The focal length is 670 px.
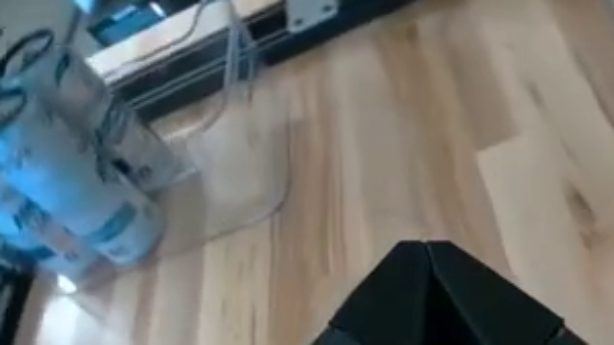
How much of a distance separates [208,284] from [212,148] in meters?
0.145

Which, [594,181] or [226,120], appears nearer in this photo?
[594,181]

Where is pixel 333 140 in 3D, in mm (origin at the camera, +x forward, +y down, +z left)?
(535, -26, -23)

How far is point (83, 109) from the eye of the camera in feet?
1.731

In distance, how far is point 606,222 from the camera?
14.61 inches

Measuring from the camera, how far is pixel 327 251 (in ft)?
1.530

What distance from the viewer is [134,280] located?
0.550m

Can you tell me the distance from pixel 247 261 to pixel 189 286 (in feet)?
0.164

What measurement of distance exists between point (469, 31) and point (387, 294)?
48.5cm

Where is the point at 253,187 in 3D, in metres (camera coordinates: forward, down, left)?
(0.545, 0.012, 0.042)

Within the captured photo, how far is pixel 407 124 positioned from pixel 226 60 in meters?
0.227

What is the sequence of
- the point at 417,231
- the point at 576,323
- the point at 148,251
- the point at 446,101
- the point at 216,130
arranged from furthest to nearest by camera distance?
the point at 216,130 > the point at 148,251 > the point at 446,101 > the point at 417,231 > the point at 576,323

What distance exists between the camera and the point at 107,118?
54.9 centimetres

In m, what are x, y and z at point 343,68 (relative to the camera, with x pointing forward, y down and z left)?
(0.586, -0.092, -0.034)

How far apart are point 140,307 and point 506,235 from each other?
0.938 ft

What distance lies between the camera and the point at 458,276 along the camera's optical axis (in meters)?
0.089

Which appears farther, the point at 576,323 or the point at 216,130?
the point at 216,130

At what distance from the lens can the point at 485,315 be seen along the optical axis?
0.076 metres

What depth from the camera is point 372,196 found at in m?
0.477

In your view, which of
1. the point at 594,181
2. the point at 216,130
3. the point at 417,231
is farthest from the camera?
the point at 216,130

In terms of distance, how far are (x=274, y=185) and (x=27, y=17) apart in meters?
3.274

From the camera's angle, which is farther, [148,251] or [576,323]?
[148,251]

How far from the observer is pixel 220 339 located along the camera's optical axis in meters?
0.466
